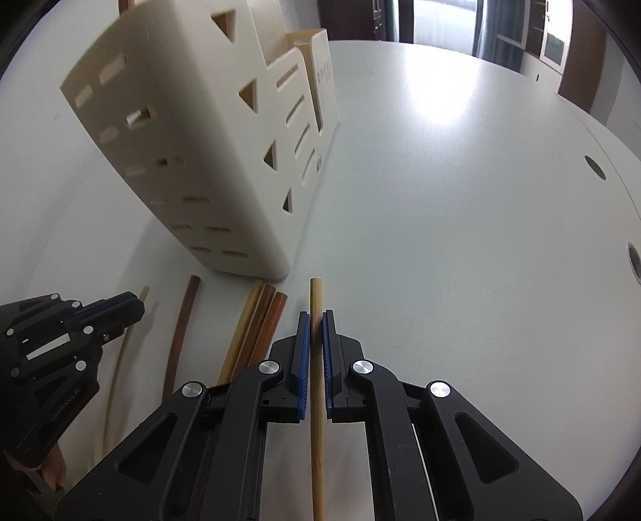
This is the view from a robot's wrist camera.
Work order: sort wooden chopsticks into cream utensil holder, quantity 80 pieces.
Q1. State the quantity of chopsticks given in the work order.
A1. The work order gives a quantity of 80 pieces.

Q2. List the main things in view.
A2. Black grippers, wooden sticks, cream plastic holder, white table

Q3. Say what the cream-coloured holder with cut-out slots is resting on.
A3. A white table

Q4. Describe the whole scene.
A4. A black gripper holds a thin light wooden stick over a glossy white table. More sticks in tan and brown shades lie nearby, next to a cream plastic holder with triangular and slot-shaped holes. Another black gripper is visible at the left, and the room behind has bright glass panels.

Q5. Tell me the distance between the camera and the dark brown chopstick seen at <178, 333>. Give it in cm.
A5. 14.9 cm

